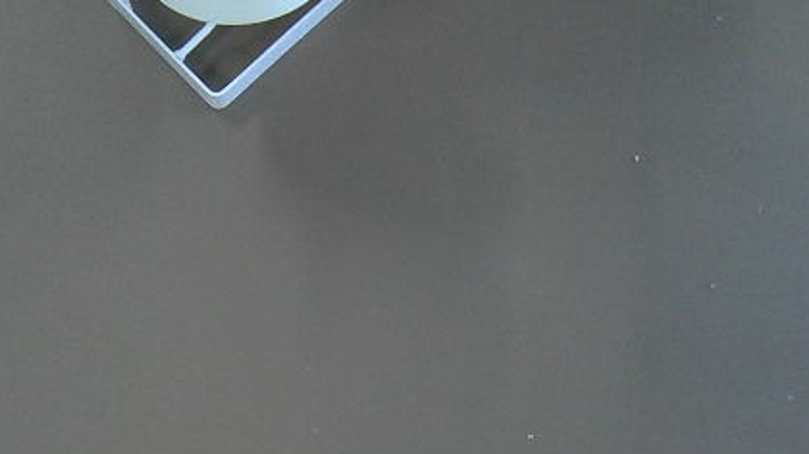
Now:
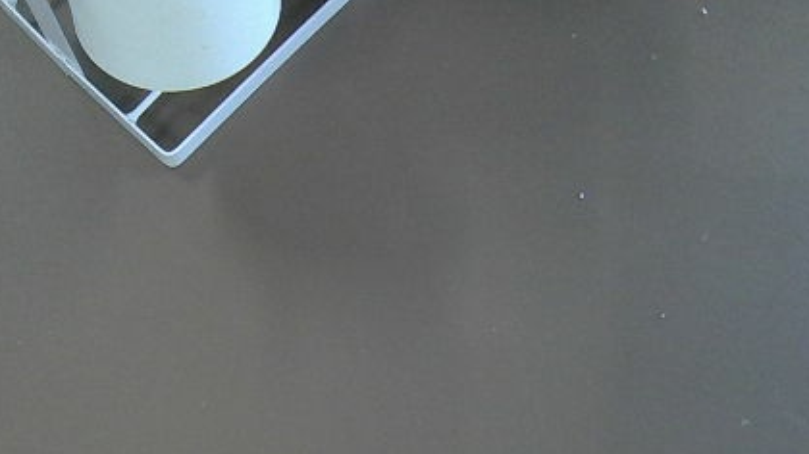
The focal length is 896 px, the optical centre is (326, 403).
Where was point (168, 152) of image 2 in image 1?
[215, 93]
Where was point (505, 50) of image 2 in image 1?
[566, 4]
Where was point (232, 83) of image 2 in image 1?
[285, 22]
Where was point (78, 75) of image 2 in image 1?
[125, 8]
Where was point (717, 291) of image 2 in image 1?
[770, 263]
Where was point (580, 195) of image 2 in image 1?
[635, 157]
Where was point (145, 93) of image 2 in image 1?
[199, 25]
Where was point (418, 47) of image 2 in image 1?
out of view
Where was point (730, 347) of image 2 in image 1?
[781, 321]
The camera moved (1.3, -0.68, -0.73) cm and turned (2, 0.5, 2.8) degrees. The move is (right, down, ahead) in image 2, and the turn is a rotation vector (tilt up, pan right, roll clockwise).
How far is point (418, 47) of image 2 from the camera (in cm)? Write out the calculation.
Match in image 1: out of view, so can't triangulate
Estimated depth ≈ 41.9 cm
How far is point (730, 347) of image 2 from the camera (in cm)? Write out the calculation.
Match in image 1: (781, 321)
Lens distortion: small
Corrected for the turn = (781, 321) rotated by (-2, -0.5, -2.8) degrees = (766, 331)
Disparity in x = 766 - 730 = 36 px
Pixels from centre = 766 - 326 = 440 px
Depth = (focal length × move right - pixels from centre × move ahead) / disparity = (896 × 1.3 - 440 × (-0.73)) / 36 = (1164.8 - (-321.2)) / 36 = 1486 / 36 = 41.3 cm
